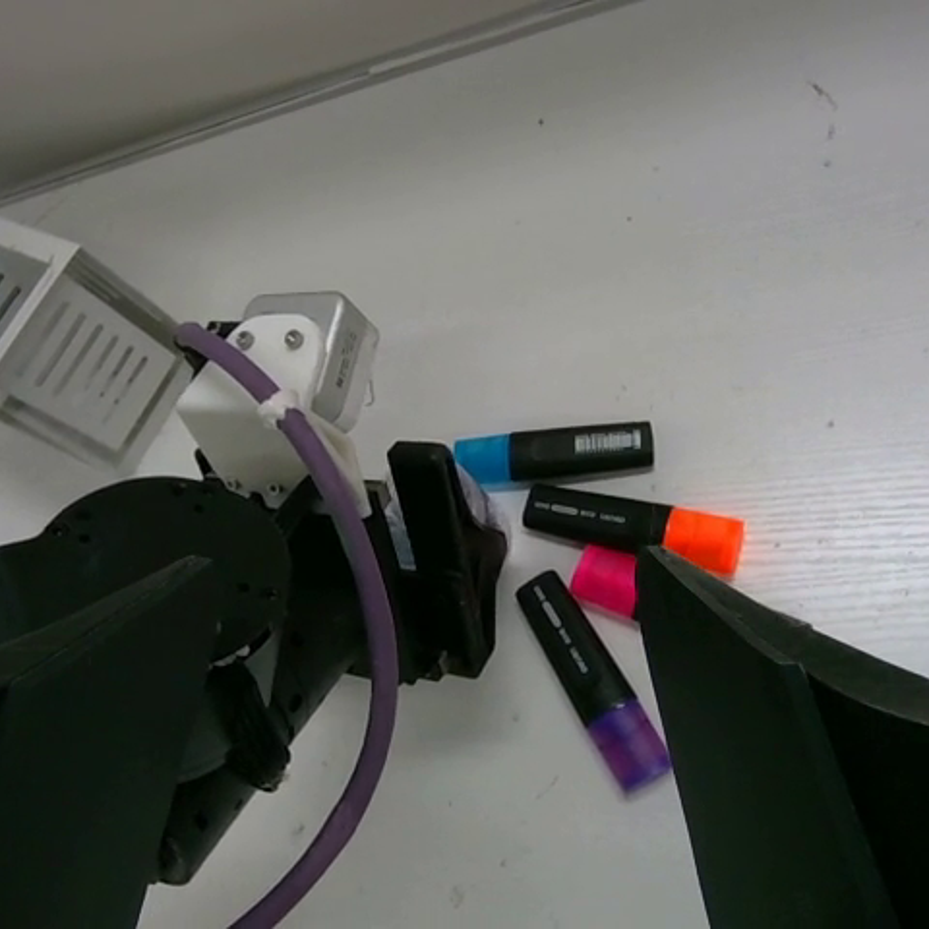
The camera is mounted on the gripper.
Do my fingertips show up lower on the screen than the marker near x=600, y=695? no
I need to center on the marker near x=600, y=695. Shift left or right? right
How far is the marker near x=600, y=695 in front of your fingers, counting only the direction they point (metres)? 0.060 m
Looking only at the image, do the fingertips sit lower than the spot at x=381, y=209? yes
